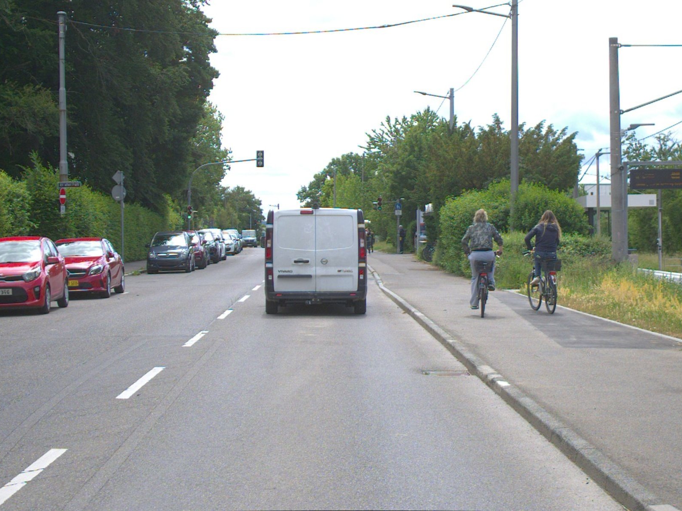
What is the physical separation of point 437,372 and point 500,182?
40.0 m

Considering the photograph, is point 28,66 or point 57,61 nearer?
point 57,61

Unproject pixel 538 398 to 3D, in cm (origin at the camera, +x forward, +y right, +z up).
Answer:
(1303, 177, -127)

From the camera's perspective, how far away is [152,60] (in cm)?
7065

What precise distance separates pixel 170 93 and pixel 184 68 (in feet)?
4.58

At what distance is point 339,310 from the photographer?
2861 cm

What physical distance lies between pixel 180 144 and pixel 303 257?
55060 millimetres

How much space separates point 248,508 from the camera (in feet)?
27.3

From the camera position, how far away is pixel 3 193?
39744 mm

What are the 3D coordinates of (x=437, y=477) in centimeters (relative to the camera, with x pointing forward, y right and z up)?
(932, 62, -141)

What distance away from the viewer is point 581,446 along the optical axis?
33.2ft

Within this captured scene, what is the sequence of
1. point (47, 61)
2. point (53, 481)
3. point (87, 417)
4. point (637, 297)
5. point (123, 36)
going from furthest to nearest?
1. point (123, 36)
2. point (47, 61)
3. point (637, 297)
4. point (87, 417)
5. point (53, 481)

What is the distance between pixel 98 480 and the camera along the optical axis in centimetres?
924

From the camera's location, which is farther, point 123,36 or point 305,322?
point 123,36

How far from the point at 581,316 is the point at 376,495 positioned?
17790 mm

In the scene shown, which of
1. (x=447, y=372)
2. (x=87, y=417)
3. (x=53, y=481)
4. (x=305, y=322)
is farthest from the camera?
(x=305, y=322)

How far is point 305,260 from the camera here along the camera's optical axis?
25.4 m

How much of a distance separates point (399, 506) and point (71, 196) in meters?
43.6

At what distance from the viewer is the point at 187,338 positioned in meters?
21.1

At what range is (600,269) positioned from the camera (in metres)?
37.3

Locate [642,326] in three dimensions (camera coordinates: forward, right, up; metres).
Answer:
(22.68, 4.70, -1.10)

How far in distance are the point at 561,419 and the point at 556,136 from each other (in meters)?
47.6

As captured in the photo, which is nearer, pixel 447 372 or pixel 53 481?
pixel 53 481
